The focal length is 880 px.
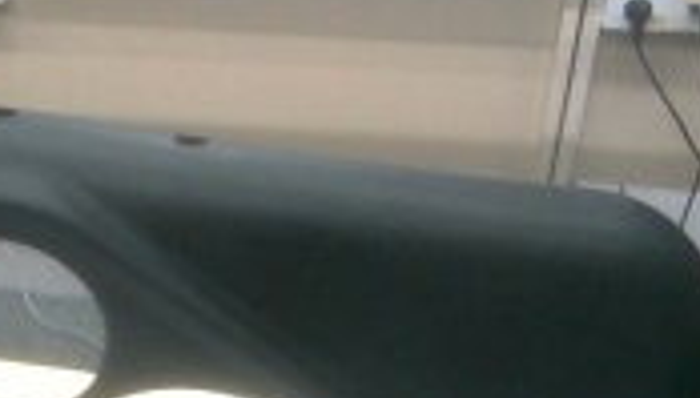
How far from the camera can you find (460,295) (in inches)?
3.04

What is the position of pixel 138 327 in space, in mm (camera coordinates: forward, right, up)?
(71, -18, -11)

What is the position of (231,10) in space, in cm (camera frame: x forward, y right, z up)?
(158.2, -21.6, 34.0)

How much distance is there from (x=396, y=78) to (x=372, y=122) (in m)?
0.095

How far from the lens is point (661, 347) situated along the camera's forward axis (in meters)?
0.081

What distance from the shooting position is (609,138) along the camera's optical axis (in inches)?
62.60

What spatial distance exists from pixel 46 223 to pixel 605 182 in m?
1.620

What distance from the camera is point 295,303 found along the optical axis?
75mm

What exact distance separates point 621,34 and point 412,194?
4.988ft

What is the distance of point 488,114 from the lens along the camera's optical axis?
164.5cm

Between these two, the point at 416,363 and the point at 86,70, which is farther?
the point at 86,70

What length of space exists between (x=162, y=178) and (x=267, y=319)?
0.015 meters

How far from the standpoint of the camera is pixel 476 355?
0.079m

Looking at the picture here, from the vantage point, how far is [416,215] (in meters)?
0.076

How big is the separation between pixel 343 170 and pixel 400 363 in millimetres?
17

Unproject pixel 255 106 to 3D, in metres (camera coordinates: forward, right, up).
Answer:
(1.667, -0.182, 0.175)

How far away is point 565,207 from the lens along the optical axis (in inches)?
3.16

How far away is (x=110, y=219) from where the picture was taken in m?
0.070
